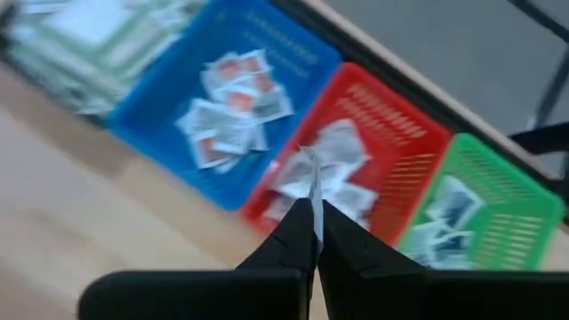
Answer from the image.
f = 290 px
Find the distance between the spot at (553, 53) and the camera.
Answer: Close to 142.2 cm.
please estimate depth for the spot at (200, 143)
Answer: The depth is 25.4 cm.
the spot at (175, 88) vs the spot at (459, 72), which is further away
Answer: That would be the spot at (459, 72).
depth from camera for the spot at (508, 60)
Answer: The depth is 137.6 cm.
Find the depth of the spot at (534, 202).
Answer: About 25.2 cm.
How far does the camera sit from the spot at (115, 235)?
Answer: Depth: 24.4 cm.
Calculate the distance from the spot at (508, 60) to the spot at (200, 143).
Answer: They're about 167.9 cm apart.
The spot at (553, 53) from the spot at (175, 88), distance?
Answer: 191.0 cm
